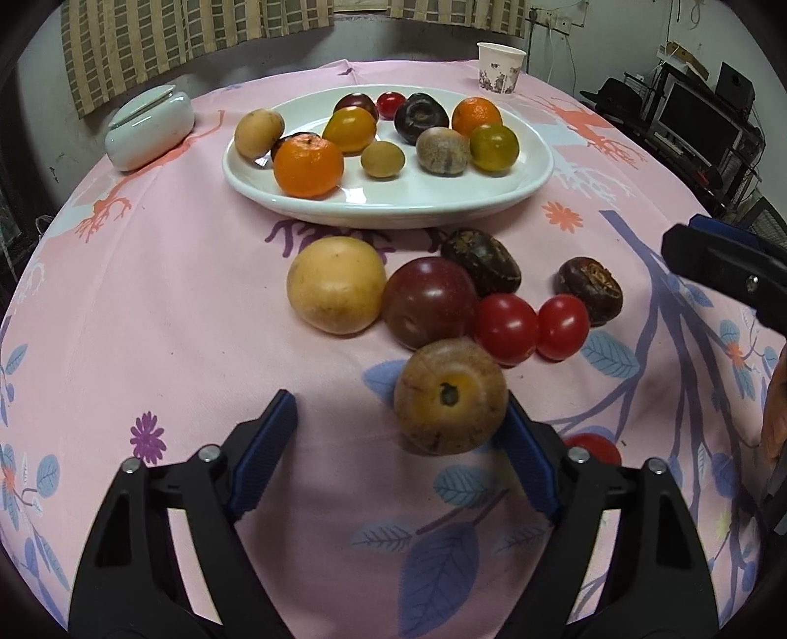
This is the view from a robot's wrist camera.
Query: Suppose a sound pulse were emitted from the camera. Which would it hit later, the brownish round fruit @ (449, 391) or the paper cup?
Result: the paper cup
Query: Suppose a robot labels objects in order along a horizontal pass, and the paper cup gets an earlier label than the brown fruit @ (260, 127). Did it start at the left or right?
Result: right
Query: If I stand where the camera is, which way do I move my hand to go from the brown fruit @ (260, 127) to the brownish round fruit @ (449, 391), left or right?
Result: right
Query: By the rule that equal-sized things look smaller with distance, which of two equal-sized objects at these positions would seem largest, the brownish round fruit @ (449, 391) or the brown fruit @ (260, 127)?
Result: the brownish round fruit
Query: To slide the paper cup horizontally in the image until it touches the yellow round fruit @ (337, 275), which way does the paper cup move, right or left?
Result: left
Query: If the true camera distance of the yellow round fruit @ (337, 275) were mistakenly recorded as the distance of the paper cup, would the recorded value for the paper cup be too low or too high?
Result: too low
